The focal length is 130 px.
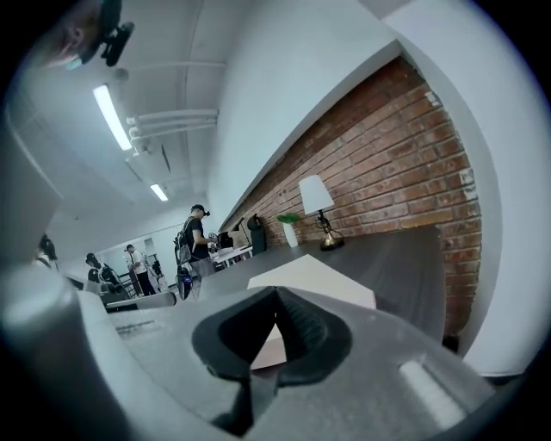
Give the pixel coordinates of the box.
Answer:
[324, 279]

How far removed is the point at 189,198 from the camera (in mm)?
4519

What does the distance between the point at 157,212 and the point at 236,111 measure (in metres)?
4.84

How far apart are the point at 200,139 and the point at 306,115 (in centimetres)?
274.8

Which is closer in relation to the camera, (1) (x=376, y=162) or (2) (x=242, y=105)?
(1) (x=376, y=162)

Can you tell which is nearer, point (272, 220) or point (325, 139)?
point (325, 139)

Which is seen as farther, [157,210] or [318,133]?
[157,210]

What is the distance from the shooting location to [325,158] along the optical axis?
0.71 m

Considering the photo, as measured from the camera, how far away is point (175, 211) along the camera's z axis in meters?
4.16

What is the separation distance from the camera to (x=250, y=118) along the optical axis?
3.117ft

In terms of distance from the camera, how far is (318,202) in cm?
62.6

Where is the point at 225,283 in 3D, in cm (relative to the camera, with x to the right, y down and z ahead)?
(-29.8, 37.3, 68.9)

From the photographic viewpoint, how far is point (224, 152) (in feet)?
5.64

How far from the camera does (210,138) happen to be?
88.78 inches

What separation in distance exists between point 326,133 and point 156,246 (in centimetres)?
568.3

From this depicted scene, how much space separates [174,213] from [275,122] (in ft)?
16.77

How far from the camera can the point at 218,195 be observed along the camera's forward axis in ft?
9.02

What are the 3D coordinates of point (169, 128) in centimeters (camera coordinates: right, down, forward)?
(-167.1, -142.8, 143.9)
